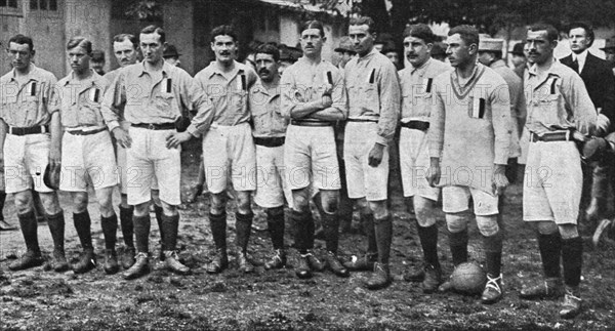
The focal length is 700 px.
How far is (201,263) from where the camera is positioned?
701cm

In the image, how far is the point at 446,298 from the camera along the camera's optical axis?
588cm

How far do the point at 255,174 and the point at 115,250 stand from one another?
1599 millimetres

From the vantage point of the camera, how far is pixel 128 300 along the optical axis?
5.75 m

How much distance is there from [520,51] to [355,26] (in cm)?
436

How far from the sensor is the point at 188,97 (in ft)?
21.9

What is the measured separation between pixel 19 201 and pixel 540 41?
5068 millimetres

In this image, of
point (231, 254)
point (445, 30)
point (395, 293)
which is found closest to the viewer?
point (395, 293)

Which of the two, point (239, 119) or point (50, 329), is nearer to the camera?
point (50, 329)

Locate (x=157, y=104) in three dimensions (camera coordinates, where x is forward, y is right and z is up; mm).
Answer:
(6500, -1399, 573)

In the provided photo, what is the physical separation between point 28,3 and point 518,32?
25065 millimetres

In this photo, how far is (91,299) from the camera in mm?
5766

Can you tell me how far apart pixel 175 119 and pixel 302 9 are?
26.1 feet

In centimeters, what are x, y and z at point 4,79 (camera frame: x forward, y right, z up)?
(679, -295, 84)

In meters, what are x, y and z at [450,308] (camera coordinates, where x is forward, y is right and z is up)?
(5.55, 1.14, -1.14)

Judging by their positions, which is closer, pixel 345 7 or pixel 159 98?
pixel 159 98

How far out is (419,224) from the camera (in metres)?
6.19

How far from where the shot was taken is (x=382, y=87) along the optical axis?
20.6 feet

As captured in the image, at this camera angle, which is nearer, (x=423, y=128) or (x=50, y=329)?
(x=50, y=329)

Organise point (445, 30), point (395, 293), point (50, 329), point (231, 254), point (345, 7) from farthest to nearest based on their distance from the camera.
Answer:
point (445, 30), point (345, 7), point (231, 254), point (395, 293), point (50, 329)

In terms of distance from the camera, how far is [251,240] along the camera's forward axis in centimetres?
809

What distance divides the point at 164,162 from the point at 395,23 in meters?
8.43

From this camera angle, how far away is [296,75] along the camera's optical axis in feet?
21.5
